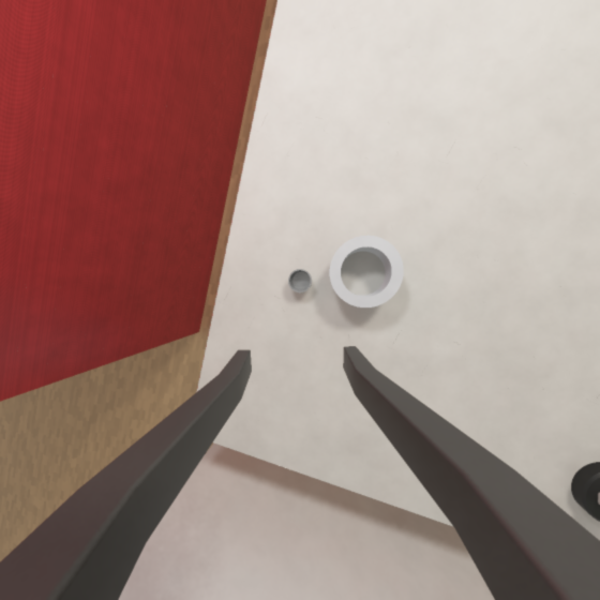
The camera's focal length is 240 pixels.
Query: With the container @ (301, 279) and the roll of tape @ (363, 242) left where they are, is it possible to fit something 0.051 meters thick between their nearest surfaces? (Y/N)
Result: N
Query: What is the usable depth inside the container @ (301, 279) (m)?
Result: about 0.020 meters
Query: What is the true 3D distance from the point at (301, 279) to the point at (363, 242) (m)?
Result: about 0.123 meters
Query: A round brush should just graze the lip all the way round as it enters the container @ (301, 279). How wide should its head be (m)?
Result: about 0.036 meters
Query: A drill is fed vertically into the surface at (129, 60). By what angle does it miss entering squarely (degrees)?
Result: about 90 degrees
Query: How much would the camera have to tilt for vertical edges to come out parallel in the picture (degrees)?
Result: about 81 degrees
